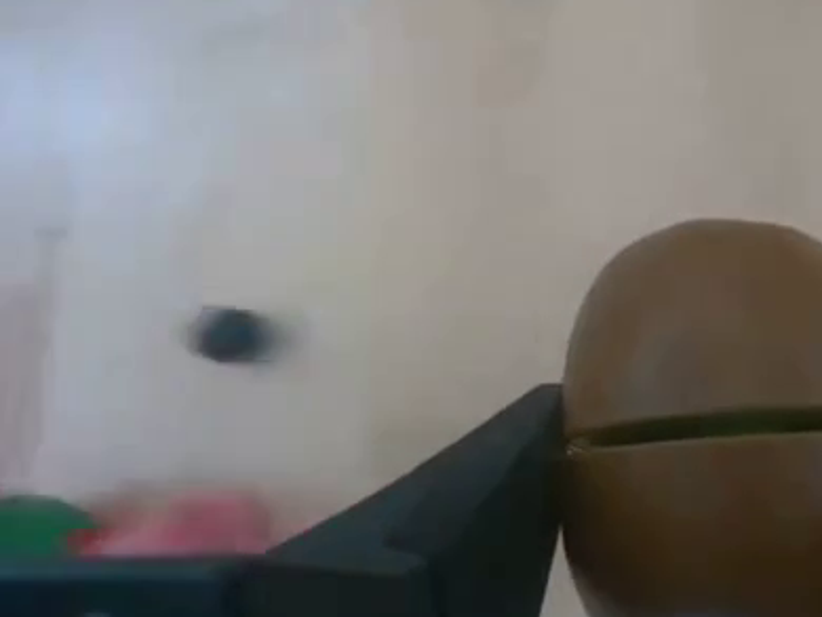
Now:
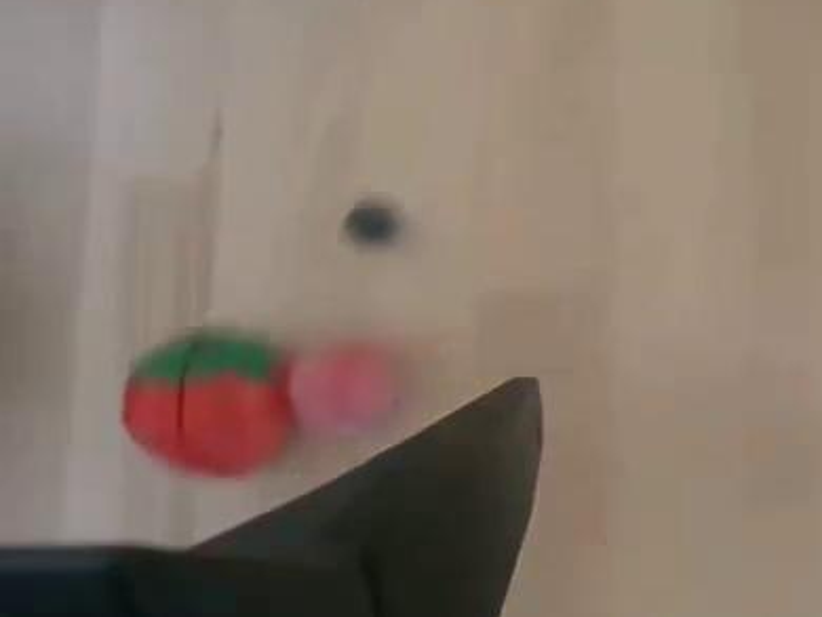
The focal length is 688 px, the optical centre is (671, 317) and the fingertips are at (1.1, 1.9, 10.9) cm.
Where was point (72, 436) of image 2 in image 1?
out of view
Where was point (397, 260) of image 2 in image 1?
[259, 378]
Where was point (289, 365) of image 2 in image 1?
[109, 536]
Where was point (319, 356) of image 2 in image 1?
[158, 517]
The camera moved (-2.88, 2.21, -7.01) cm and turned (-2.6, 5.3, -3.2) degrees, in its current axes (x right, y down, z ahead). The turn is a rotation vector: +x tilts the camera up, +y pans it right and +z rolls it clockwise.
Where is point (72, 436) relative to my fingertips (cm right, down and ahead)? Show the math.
In image 1: out of view, so can't triangulate
Depth by eye: about 23.1 cm
Right of the camera: about -20.4 cm
Down from the camera: about 4.1 cm
Offset = (right, down, depth) - fingertips = (-20.4, 4.1, 23.1) - (1.1, 1.9, 10.9) = (-21.5, 2.2, 12.2) cm
Between the fingers? no
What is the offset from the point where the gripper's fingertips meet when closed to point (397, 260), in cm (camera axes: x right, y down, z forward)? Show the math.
In image 1: (259, 378)
Lens distortion: small
Without the rotation = (259, 378) rotated by (2.6, -5.3, 3.2) degrees = (166, 323)
Disparity in x = 166 - 397 = -231 px
Pixels from centre = 166 - 671 = -505 px
Depth = (focal length * move right - pixels from centre * move ahead) / disparity = (688 * (-2.88) - (-505) * (-7.01)) / (-231) = (-1981.44 - 3540.05) / (-231) = -5521.49 / (-231) = 23.9 cm
Right of the camera = (x - centre x) * depth / focal length = (397 - 671) * 23.9 / 688 = -9.5 cm
Down from the camera = (y - centre y) * depth / focal length = (260 - 317) * 23.9 / 688 = -2.0 cm
Offset = (right, down, depth) - fingertips = (-9.5, -2.0, 23.9) - (1.1, 1.9, 10.9) = (-10.6, -3.9, 13.0) cm
Between the fingers? no
